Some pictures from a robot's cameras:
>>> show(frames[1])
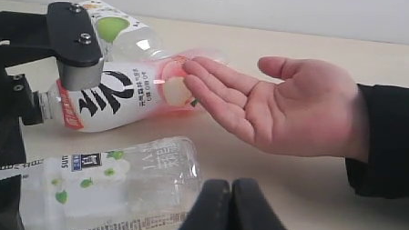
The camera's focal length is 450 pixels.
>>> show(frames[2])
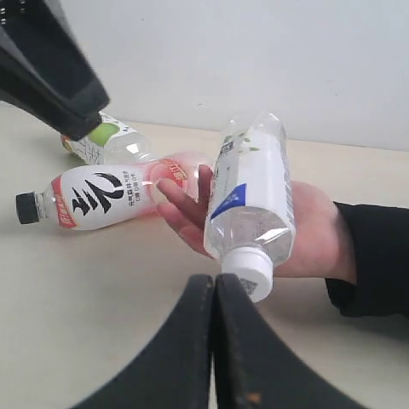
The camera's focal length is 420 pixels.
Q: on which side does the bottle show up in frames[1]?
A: left
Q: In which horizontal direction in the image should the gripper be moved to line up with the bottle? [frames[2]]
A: left
